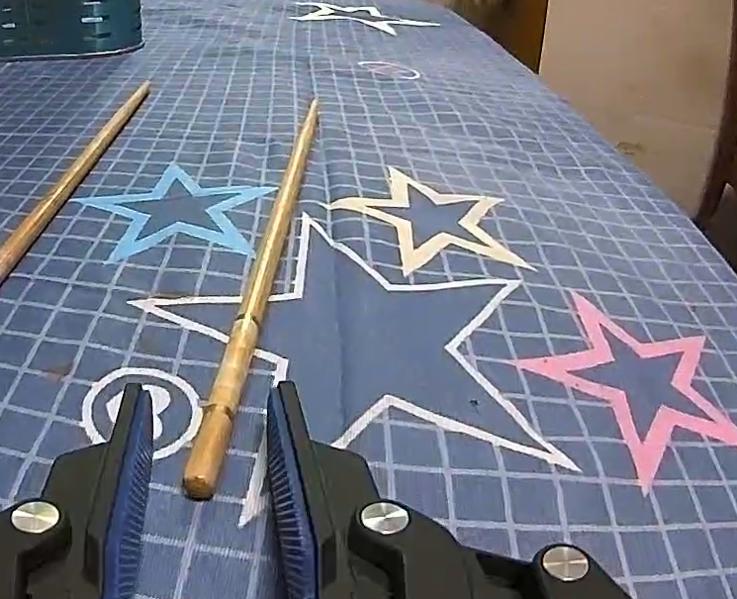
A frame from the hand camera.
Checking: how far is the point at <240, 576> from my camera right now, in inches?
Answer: 4.0in
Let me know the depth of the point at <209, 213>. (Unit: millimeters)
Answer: 209mm
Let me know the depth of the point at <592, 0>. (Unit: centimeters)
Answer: 125.5cm
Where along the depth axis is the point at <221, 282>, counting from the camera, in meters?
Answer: 0.176m
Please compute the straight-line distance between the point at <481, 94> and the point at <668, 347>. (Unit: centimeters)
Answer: 23.8cm
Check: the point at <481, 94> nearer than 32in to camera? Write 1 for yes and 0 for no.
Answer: 1
